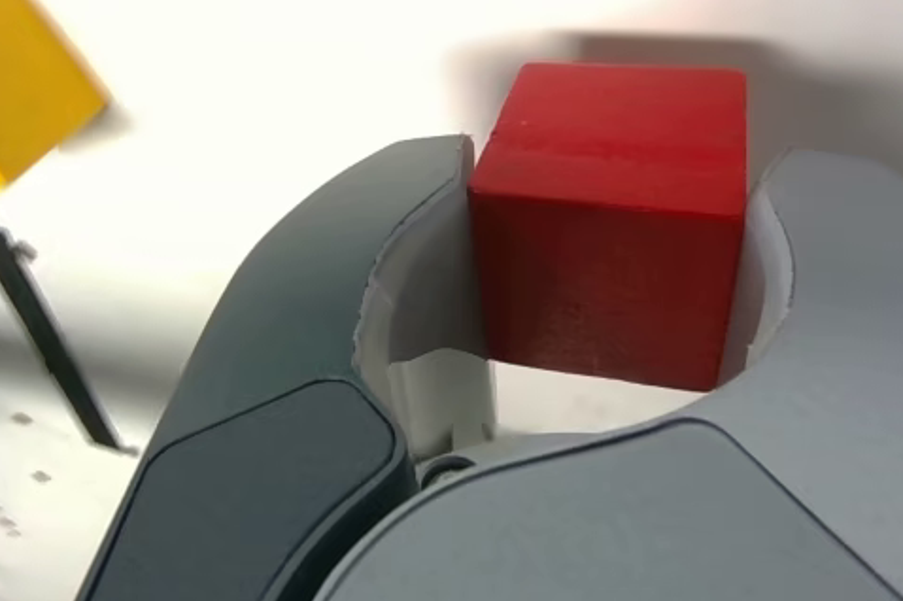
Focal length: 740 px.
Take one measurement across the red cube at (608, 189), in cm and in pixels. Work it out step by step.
Physical span: about 5.3 cm
Opposite edges: (600, 374), (615, 66)
Apparent span = sqrt((615 - 600)^2 + (374 - 66)^2) = 308 px
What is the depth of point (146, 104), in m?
0.204
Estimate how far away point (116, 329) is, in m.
0.287
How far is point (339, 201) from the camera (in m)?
0.101
